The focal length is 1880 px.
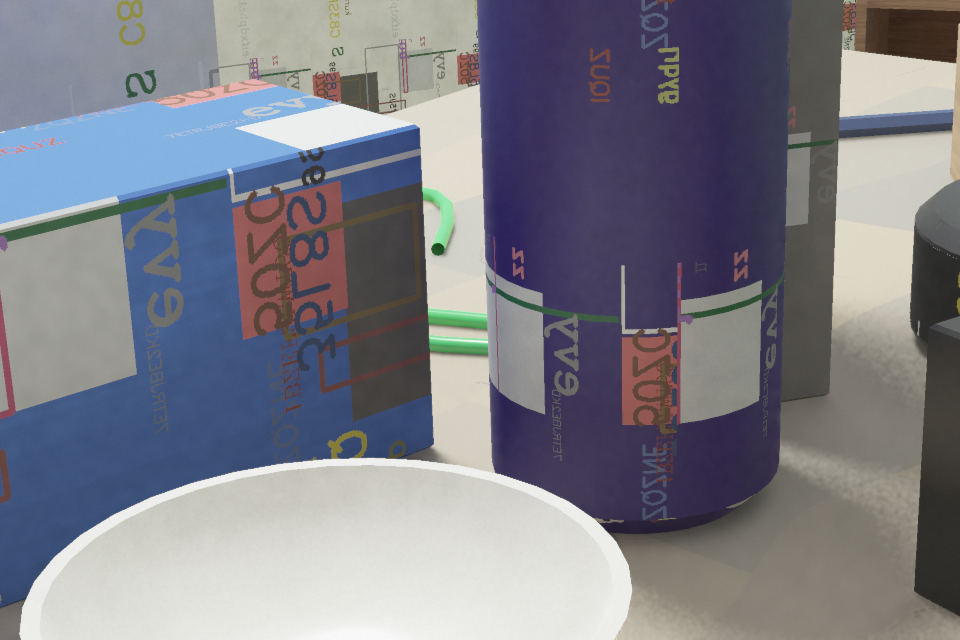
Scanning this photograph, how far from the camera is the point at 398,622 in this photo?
33.6 cm

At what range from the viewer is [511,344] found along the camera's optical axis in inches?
14.69

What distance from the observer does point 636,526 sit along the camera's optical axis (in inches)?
14.75

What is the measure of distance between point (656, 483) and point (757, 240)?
0.052 m

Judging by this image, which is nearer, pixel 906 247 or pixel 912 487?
pixel 912 487

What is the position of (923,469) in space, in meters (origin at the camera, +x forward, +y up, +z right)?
(0.342, -0.027, 0.081)

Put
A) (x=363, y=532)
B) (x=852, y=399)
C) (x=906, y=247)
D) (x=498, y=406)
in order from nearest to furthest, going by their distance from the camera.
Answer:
1. (x=363, y=532)
2. (x=498, y=406)
3. (x=852, y=399)
4. (x=906, y=247)

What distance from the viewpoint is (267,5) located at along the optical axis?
342.9cm

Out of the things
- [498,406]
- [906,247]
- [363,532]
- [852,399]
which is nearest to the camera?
[363,532]

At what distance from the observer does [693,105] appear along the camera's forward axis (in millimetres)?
343

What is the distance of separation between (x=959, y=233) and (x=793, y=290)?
46 mm

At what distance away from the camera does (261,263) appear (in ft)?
1.238

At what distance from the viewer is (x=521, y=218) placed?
36.0 centimetres

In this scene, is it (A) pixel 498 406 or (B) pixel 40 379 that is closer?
(B) pixel 40 379

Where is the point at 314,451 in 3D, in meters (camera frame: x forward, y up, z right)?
(0.399, -0.028, -0.035)

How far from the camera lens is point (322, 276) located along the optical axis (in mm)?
388

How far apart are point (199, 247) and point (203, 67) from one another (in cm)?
12.2

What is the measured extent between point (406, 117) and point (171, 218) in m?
0.344

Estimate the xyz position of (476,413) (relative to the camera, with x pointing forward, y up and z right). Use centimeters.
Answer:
(43.9, -2.2, -0.1)

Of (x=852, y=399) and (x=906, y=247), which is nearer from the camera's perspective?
(x=852, y=399)

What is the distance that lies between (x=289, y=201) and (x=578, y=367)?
0.223ft

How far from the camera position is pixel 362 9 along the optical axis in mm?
3510

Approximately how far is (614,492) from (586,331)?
0.034 meters
